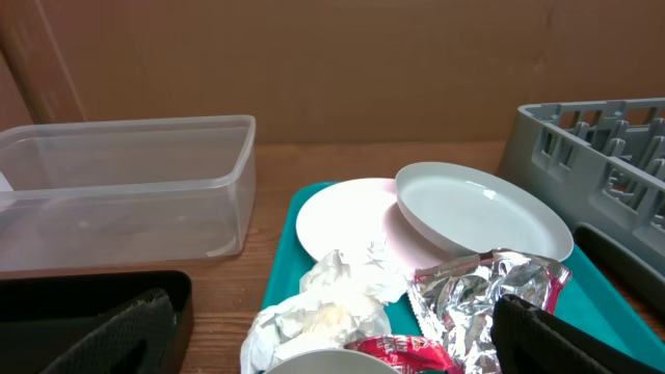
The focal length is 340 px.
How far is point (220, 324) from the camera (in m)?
0.289
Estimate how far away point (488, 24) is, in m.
0.529
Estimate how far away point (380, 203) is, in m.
0.429
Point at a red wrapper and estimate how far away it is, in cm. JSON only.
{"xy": [414, 353], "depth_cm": 23.7}
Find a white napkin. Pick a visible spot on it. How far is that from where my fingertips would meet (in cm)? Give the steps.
Where the fingertips would meet: at (330, 307), depth ≈ 9.5 cm
White napkin: at (334, 315), depth ≈ 23.9 cm
Forward = object depth - fingertip depth = 23.9 - 9.5 = 14.4 cm
Right of the fingertips ≈ 0.1 cm
Down from the fingertips ≈ 5.7 cm
Distance = √(forward² + right² + down²) = √(14.4² + 0.1² + 5.7²) = 15.5 cm
